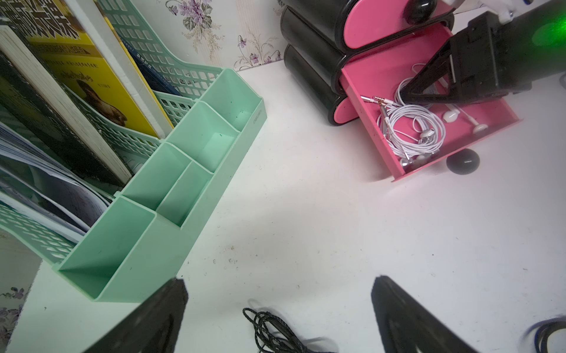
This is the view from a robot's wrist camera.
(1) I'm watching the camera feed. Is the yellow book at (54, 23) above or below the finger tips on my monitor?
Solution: Above
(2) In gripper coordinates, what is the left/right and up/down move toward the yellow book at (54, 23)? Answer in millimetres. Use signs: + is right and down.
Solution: (-263, -131)
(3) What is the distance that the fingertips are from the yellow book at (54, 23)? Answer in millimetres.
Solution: 366
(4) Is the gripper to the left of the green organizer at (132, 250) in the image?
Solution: No
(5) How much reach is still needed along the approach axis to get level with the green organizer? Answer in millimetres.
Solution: 77
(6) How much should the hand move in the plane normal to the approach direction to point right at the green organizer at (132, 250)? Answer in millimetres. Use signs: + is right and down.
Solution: (-141, 60)
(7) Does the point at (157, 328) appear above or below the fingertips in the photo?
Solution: Below
